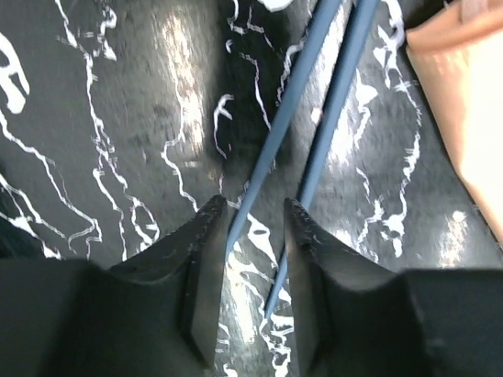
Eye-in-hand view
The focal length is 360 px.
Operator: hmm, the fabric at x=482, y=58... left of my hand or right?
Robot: Right.
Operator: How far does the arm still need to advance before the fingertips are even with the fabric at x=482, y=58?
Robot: Roughly 0.4 inches.
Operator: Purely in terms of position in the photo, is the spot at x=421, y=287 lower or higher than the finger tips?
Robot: Lower.
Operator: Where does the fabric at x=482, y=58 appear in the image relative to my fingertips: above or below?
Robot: Above.
